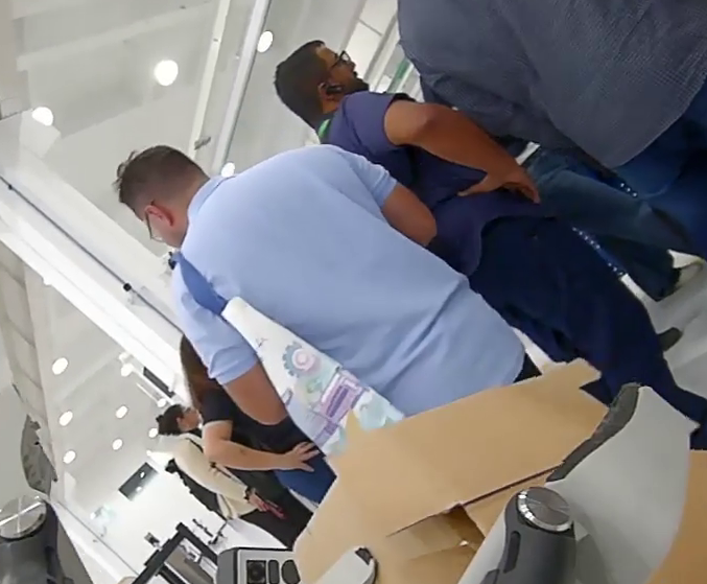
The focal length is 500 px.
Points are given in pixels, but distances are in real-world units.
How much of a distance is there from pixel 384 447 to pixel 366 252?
2.364ft

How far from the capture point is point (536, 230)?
1.259 meters

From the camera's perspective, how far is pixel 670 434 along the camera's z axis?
9.4 centimetres

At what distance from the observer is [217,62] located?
4311mm

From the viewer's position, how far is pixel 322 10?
4931 millimetres

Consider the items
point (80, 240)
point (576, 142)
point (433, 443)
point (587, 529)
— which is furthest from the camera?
point (80, 240)

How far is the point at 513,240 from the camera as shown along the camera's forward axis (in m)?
1.243

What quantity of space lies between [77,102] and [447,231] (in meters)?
3.534

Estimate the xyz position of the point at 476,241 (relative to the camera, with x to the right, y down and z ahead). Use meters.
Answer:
(0.274, -0.113, 1.231)

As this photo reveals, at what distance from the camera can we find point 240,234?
949 millimetres

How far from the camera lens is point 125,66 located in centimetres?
386.8

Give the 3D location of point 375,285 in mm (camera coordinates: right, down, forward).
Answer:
(28, -8, 960)

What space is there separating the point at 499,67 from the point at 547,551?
4.027 ft

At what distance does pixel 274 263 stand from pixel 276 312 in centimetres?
9.2

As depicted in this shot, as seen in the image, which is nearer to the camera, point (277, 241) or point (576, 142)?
point (277, 241)

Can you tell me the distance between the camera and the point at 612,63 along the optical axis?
3.452 feet

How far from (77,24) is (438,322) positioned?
3630mm

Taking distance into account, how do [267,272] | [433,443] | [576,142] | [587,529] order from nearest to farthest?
[587,529] < [433,443] < [267,272] < [576,142]

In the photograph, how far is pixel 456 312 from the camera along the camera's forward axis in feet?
3.218

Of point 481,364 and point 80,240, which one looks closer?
point 481,364

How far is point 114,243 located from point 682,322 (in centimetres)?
289.6

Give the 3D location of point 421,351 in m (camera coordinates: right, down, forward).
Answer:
(0.115, 0.114, 0.948)

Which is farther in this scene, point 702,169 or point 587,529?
point 702,169
